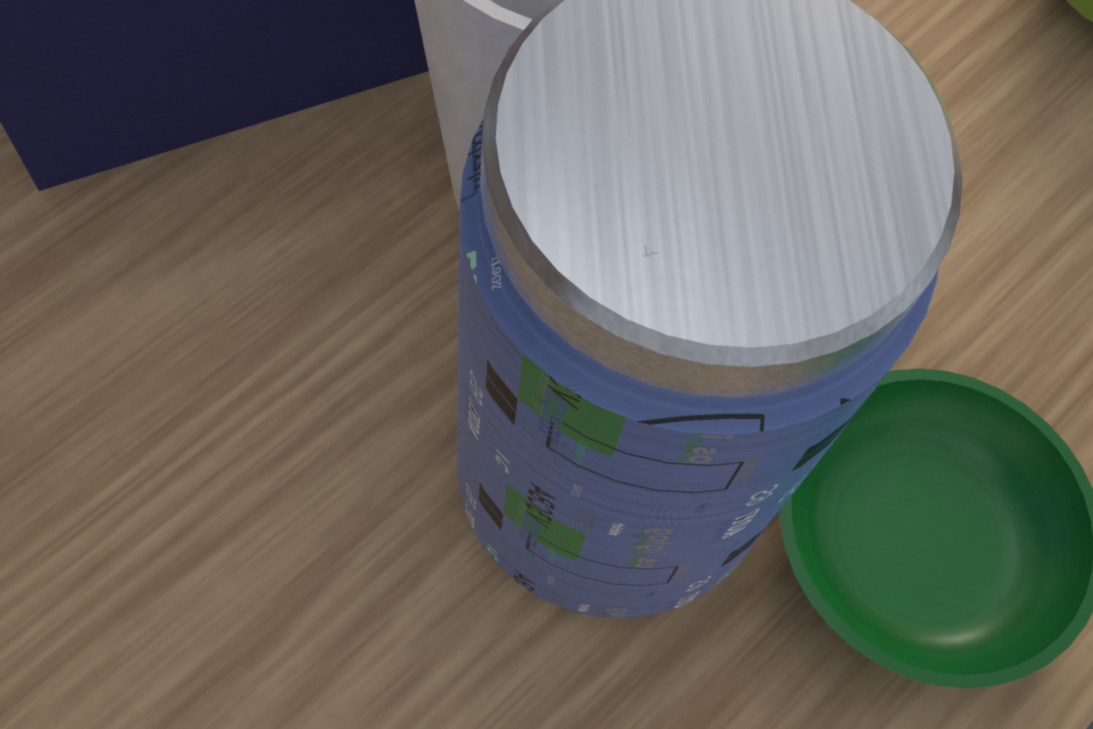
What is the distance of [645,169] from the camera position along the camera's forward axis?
0.18 metres

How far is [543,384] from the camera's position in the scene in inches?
7.68

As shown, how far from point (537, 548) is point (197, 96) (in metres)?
0.16

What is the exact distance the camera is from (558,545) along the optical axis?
0.846 ft

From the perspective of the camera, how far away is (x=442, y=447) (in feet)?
1.05

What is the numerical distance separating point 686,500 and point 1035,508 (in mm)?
140

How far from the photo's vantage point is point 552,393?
0.639 feet

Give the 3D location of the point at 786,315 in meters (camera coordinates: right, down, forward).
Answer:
(0.033, -0.007, 0.175)

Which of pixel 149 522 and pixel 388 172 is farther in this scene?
pixel 388 172

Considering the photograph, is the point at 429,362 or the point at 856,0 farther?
the point at 856,0

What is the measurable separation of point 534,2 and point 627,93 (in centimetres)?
15.0

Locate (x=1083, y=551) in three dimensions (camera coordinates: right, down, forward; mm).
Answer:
(129, 45, 304)

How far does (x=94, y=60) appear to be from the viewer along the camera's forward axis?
0.31m

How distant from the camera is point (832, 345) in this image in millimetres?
175

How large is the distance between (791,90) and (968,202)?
0.624ft

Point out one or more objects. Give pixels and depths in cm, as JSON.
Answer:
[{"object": "jar", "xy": [683, 279], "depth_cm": 17.6}]

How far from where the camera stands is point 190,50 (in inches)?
12.54

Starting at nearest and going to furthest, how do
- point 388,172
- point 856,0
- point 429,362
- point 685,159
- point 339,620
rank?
1. point 685,159
2. point 339,620
3. point 429,362
4. point 388,172
5. point 856,0
